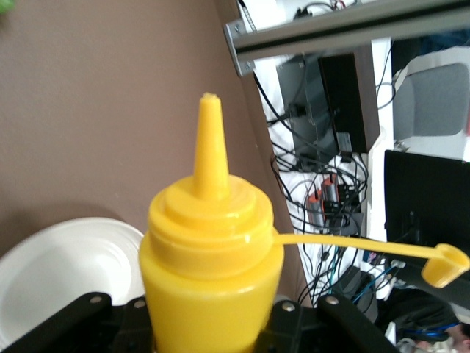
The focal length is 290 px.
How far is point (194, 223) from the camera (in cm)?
7.8
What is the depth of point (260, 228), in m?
0.084
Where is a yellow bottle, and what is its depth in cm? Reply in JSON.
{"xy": [211, 257], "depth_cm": 7.7}
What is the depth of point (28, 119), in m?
0.283
